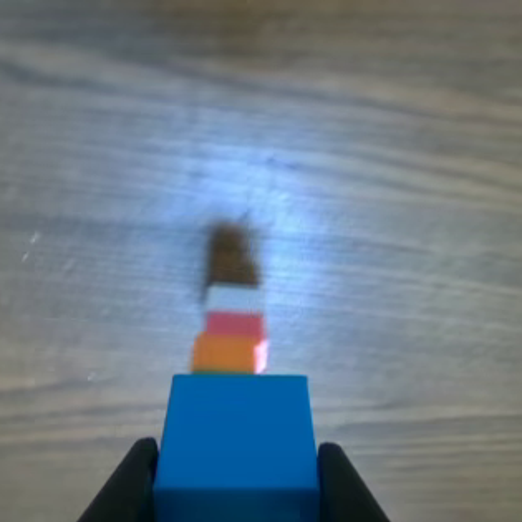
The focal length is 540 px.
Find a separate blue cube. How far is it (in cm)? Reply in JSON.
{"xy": [237, 489], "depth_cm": 7.8}
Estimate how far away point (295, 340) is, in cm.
28.0
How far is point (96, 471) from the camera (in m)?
0.318
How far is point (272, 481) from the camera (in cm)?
8.0
